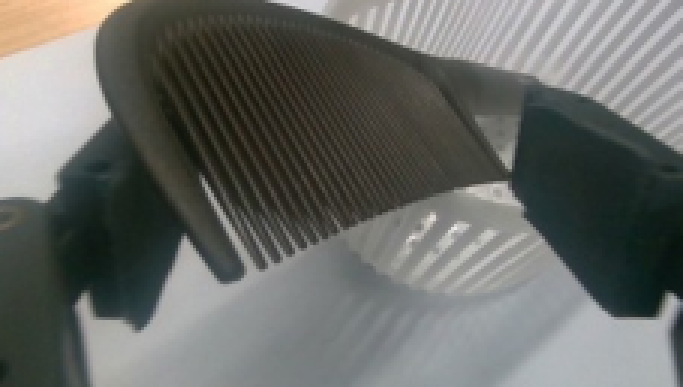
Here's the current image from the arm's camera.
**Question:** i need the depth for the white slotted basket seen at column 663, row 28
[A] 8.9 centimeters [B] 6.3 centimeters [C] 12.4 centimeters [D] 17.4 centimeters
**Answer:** D

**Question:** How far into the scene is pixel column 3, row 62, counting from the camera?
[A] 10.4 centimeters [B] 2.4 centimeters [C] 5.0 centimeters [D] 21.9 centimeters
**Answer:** D

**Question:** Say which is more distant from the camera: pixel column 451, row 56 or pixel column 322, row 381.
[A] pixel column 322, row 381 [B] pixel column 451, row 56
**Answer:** B

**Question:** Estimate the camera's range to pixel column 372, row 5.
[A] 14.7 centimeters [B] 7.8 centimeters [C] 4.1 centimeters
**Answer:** A

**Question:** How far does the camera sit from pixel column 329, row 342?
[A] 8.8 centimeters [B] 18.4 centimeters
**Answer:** B

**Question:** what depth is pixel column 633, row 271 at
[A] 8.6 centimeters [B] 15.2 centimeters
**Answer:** A

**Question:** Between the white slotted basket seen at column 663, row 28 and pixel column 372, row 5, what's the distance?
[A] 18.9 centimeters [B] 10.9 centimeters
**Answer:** B

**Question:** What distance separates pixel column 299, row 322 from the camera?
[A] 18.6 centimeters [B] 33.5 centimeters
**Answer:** A

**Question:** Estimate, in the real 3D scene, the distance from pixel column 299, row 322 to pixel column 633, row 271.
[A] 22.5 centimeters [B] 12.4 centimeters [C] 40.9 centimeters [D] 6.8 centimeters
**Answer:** B

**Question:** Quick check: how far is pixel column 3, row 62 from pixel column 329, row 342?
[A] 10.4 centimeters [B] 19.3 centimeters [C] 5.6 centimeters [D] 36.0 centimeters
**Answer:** B

